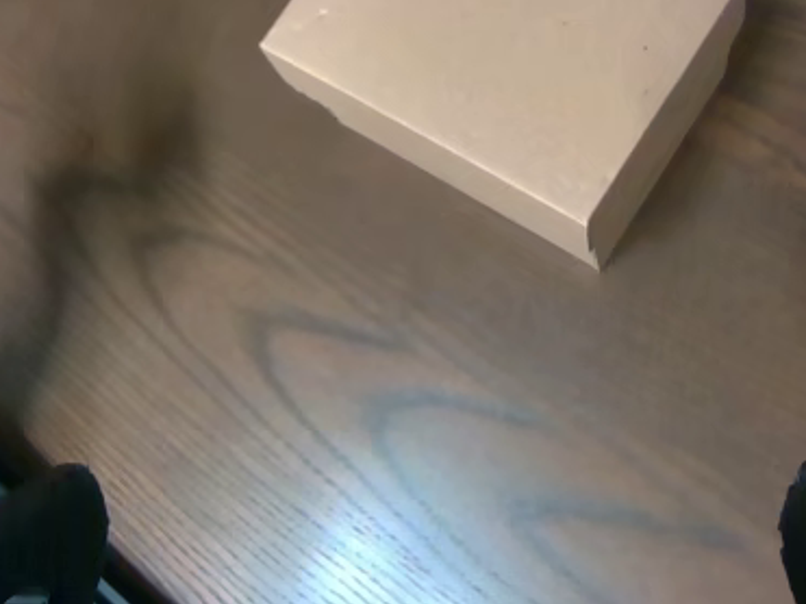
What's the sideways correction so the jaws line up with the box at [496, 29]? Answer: 0.027 m right
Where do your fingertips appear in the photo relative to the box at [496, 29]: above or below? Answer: Below
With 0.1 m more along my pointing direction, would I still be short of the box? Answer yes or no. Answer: Yes
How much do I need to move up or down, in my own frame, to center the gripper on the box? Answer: 0.033 m up
